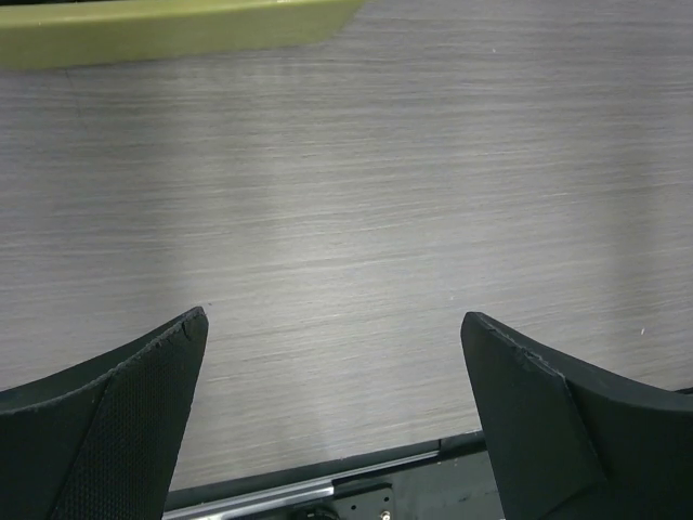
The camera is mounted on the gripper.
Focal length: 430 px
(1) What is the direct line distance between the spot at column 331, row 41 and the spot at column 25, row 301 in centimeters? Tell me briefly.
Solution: They're about 37.1 cm apart.
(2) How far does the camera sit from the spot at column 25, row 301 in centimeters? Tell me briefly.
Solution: Estimated at 38.1 cm.
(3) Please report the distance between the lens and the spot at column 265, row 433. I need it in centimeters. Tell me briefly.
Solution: Depth: 45.8 cm.
